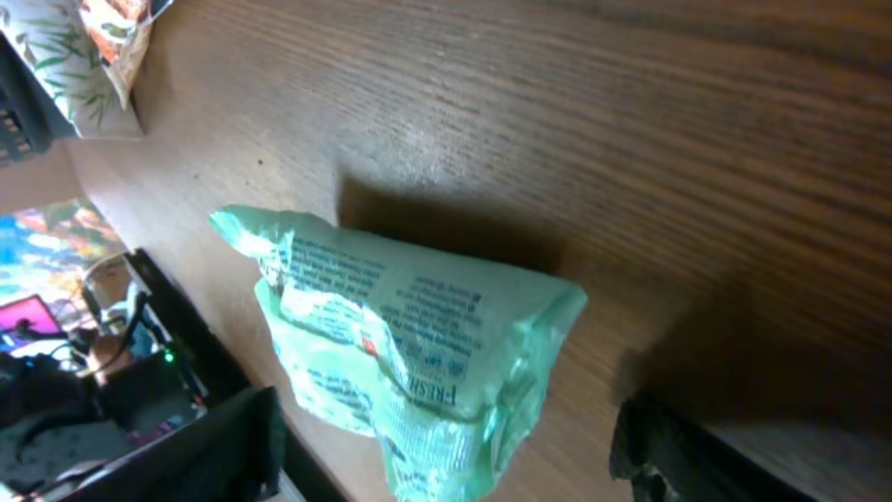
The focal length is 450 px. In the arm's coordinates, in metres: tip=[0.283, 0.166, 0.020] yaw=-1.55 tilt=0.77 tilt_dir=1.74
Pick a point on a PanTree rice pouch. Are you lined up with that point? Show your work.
PanTree rice pouch: pixel (420, 329)
Where the gripper would land, going straight down: (441, 415)
Gap right in the image ≈ -0.009 m
Gap up in the image ≈ 0.016 m
Image right, in the arm's axes = (cos(yaw), sin(yaw)) = (cos(-1.55), sin(-1.55)) = (0.021, -1.000)
Image up, in the arm's axes = (-sin(yaw), cos(yaw)) = (1.000, 0.021)
Move = gap right · image right + gap up · image up = -0.009 · (0.021, -1.000) + 0.016 · (1.000, 0.021) = (0.016, 0.009) m
Target = tip + move = (0.283, 0.166) + (0.016, 0.009) = (0.299, 0.175) m
Length of the move = √(0.016² + 0.009²) = 0.018 m
Lined up (within 0.02 m)? 0.018 < 0.02, so yes
